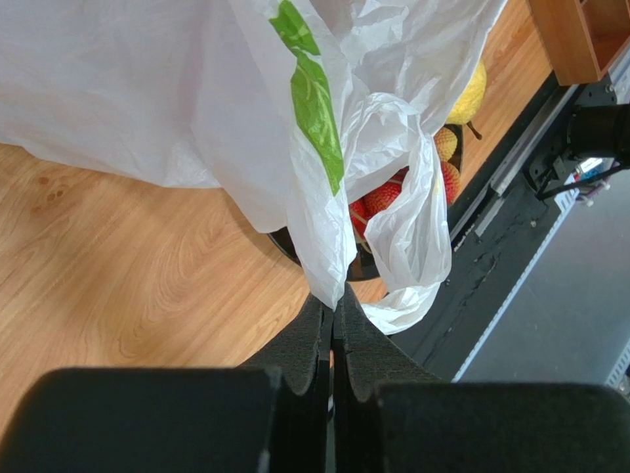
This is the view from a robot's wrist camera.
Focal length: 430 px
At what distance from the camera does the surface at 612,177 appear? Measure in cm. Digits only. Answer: 60.1
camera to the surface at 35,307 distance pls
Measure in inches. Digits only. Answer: 11.2
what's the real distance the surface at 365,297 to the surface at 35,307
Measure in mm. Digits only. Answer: 268
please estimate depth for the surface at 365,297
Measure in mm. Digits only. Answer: 417
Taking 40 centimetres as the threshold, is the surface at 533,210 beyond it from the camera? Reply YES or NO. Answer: YES
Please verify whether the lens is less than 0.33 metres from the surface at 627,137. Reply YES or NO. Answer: NO
